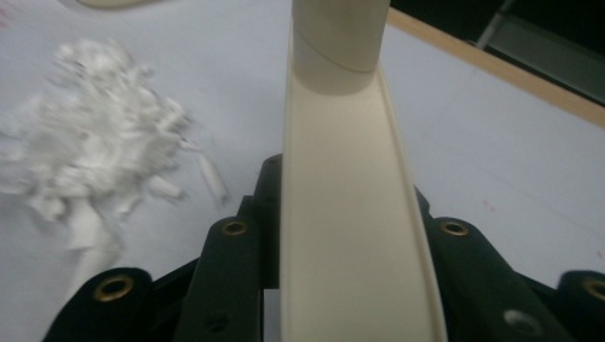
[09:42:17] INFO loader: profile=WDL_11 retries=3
**Question:** I'd like the distance from the camera to the point at <354, 317>. Give it in mm. A rough figure will do.
**Answer:** 63 mm

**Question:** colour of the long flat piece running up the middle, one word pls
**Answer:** Cream

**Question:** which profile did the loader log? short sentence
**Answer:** The loader logged profile WDL_11.

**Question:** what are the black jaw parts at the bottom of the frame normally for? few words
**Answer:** gripping objects

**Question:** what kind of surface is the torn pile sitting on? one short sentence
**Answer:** It's on a flat, whitish tabletop.

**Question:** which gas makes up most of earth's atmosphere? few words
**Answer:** nitrogen

